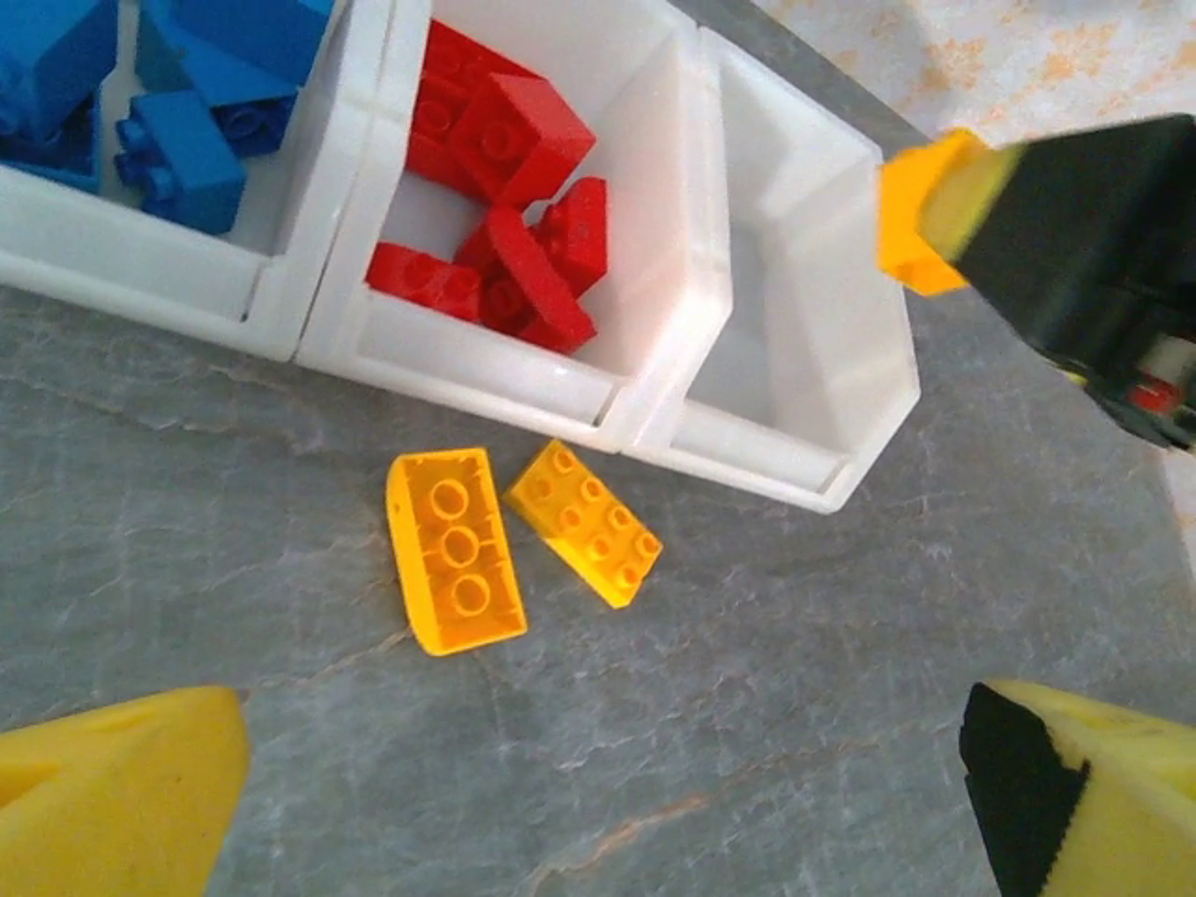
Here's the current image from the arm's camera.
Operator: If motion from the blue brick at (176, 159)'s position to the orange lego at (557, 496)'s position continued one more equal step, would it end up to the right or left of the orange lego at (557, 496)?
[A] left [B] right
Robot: [B] right
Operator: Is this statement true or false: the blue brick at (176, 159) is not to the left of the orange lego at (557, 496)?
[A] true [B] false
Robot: [B] false
